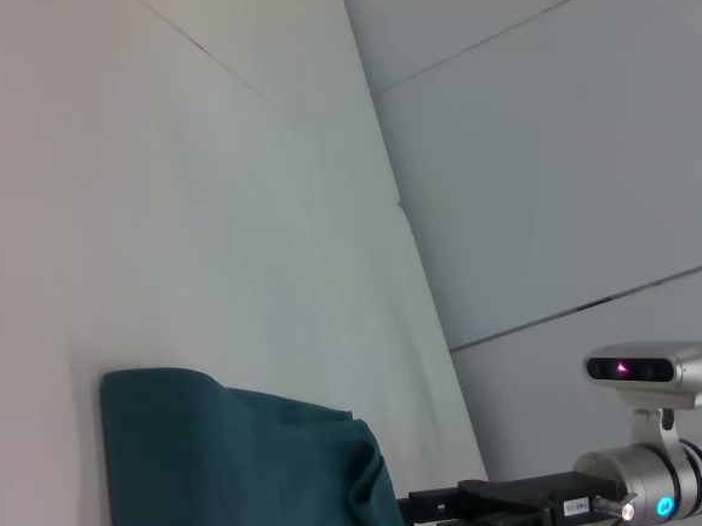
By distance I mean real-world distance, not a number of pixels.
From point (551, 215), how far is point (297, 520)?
0.637 meters

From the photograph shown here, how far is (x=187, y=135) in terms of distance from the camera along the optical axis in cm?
49.6

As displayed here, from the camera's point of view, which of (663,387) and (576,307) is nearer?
(663,387)

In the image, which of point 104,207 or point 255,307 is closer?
point 104,207

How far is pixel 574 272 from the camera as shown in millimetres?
912

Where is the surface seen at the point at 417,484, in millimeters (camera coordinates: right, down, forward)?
(59, 196, 656)

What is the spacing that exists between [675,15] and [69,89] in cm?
77.6

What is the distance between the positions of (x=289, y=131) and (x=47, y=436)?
44.4 centimetres

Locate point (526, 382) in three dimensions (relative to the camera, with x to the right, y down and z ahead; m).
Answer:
(0.216, 0.147, 0.914)

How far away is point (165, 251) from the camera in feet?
1.374

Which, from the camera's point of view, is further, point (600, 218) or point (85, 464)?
point (600, 218)

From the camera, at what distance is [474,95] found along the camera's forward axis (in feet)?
3.302

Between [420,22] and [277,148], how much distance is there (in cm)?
50.9

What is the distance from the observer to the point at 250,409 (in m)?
0.412

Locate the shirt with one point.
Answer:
(235,473)

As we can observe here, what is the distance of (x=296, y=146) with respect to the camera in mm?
691

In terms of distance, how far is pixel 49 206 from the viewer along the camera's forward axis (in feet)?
1.127

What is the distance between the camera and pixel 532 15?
990 mm
